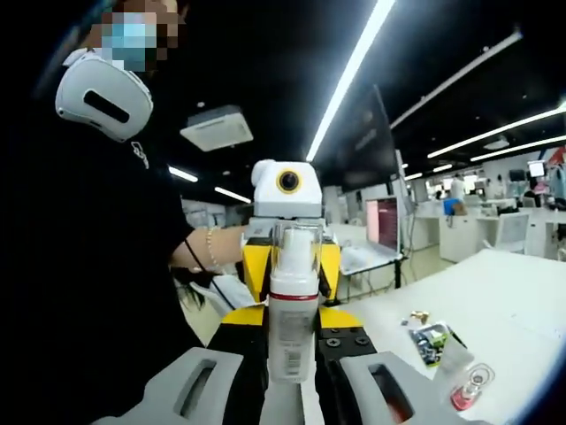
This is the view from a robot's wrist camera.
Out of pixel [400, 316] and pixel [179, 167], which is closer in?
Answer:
Pixel [400, 316]
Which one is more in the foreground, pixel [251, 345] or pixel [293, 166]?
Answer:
Pixel [251, 345]
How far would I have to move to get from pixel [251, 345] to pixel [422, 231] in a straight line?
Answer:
~4.17 m
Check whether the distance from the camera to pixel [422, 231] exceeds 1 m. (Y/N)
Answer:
Y
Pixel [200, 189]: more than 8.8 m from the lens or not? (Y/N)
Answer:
N
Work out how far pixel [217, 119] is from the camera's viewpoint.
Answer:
~2.15 m
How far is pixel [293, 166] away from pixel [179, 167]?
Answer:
~4.88 m
